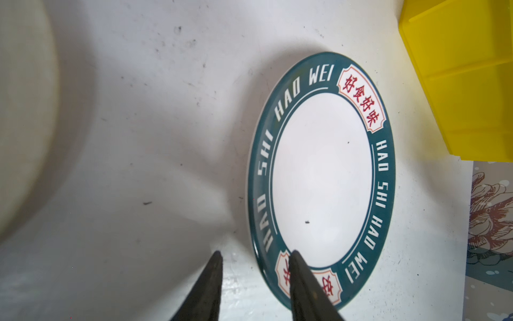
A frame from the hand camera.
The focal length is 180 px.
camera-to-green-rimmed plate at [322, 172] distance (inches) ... 6
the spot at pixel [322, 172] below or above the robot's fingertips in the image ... above
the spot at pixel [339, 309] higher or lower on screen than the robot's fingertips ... lower
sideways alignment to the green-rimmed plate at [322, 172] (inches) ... right by 2
